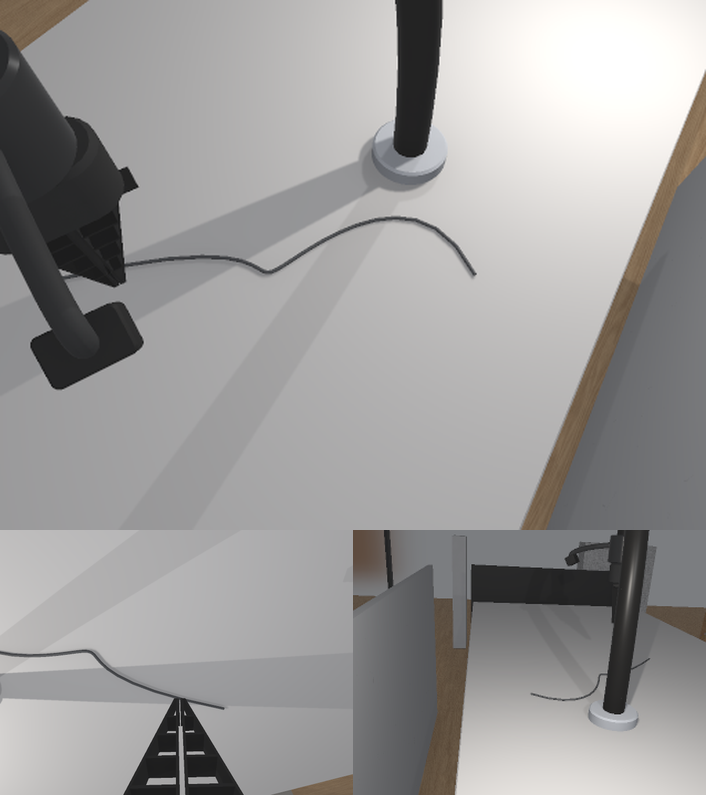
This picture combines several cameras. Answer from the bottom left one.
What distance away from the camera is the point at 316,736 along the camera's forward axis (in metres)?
0.359

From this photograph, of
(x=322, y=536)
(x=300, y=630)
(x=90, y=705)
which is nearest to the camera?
(x=322, y=536)

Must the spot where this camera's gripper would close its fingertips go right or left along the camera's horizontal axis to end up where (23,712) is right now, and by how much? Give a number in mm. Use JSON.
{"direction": "left", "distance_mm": 264}

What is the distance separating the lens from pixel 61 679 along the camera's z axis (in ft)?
0.989

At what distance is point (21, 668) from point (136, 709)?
179 millimetres

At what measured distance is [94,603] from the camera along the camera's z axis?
0.802 ft

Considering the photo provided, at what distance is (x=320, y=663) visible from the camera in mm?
285

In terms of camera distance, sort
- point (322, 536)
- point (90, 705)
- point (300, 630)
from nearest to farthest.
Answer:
point (322, 536), point (300, 630), point (90, 705)

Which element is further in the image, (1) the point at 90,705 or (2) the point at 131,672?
(1) the point at 90,705

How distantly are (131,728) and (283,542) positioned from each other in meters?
0.344

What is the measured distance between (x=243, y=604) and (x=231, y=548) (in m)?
0.065

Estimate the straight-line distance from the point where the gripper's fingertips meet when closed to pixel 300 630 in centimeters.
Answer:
19.5

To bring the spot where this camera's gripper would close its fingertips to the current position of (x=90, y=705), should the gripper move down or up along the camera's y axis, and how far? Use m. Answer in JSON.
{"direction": "down", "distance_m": 0.034}

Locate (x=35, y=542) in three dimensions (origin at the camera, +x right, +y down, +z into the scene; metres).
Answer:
(-0.152, -0.129, 0.213)

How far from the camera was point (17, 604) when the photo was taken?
9.69 inches

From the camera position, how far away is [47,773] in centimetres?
42.2

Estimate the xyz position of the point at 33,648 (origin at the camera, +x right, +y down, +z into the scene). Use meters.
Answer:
(-0.199, -0.020, 0.275)

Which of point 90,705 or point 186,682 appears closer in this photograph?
point 186,682

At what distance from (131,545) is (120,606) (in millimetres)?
68

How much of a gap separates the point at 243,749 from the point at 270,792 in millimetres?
176

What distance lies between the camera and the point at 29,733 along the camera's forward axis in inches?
14.22

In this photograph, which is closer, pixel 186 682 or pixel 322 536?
pixel 322 536

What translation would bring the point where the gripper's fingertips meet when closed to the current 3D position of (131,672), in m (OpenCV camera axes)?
(-0.069, -0.024, 0.111)

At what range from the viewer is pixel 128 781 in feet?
1.427

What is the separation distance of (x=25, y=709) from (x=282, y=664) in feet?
1.365

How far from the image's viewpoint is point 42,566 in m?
0.225

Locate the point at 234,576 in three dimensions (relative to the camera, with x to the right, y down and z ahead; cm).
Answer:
(6.7, -9.9, 22.8)
